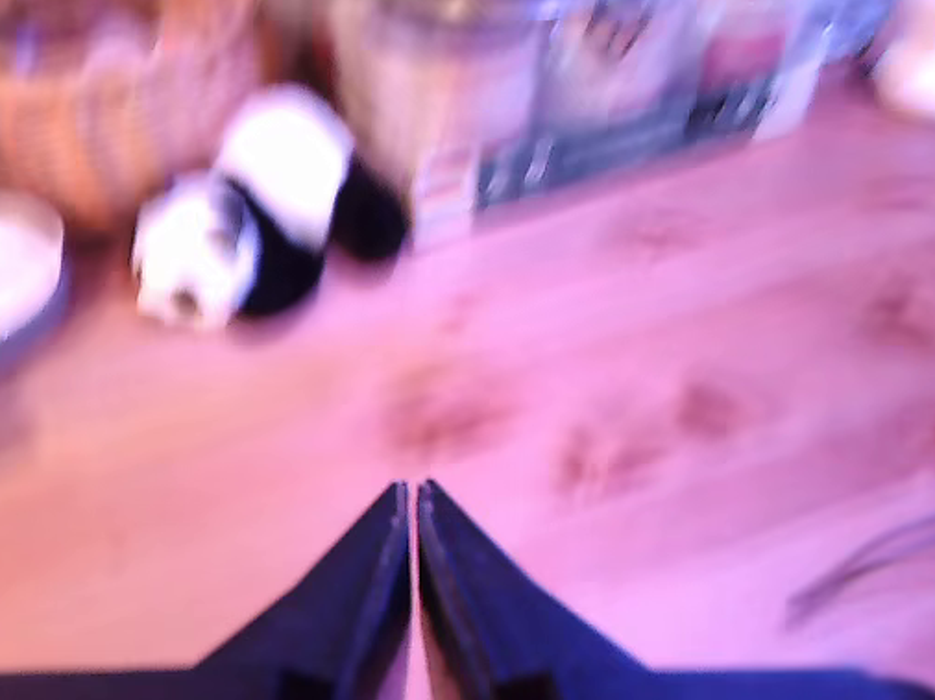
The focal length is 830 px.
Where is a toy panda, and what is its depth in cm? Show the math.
Position in the image: (233, 242)
Edges: (133, 266), (360, 159)
Apparent size = sqrt((360 - 133)**2 + (266 - 159)**2) = 251 px
Physical size ~ 14.5 cm
Distance = focal length * physical size / apparent size = 830 * 14.5 / 251 = 47.9 cm
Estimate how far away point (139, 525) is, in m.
0.36
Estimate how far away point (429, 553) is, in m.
0.11
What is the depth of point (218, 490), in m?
0.38
